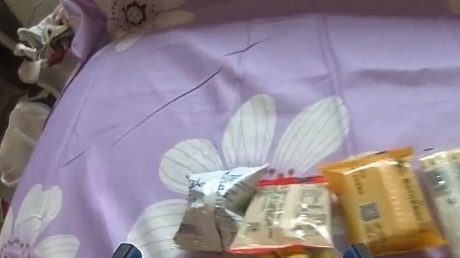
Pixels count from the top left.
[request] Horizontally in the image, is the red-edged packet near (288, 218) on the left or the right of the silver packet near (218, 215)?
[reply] Right.
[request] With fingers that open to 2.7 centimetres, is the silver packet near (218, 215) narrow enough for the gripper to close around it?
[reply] No.
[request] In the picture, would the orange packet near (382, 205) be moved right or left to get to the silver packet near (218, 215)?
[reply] Left.
